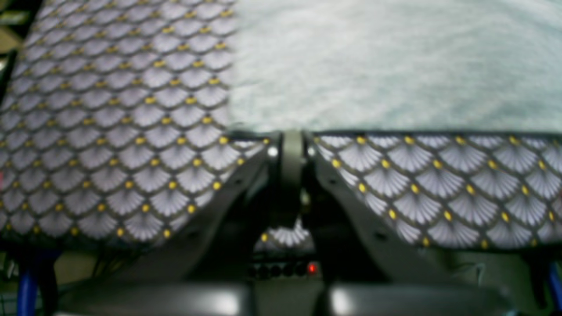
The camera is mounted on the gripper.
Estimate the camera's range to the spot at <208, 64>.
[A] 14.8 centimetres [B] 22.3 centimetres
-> [B]
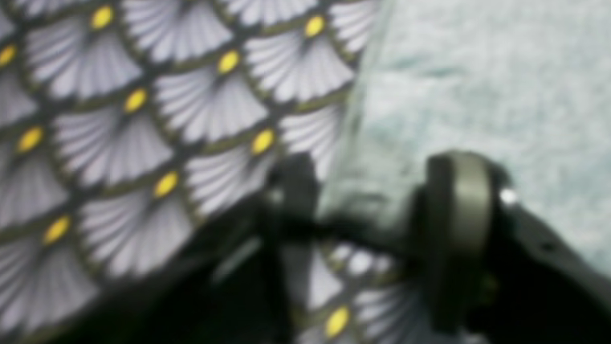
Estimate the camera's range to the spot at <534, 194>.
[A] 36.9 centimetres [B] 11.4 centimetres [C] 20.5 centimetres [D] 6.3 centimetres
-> [B]
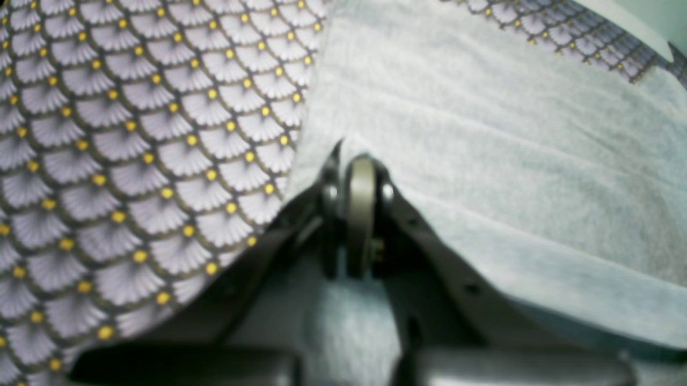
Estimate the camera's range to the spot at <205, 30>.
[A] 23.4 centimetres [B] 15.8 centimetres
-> [A]
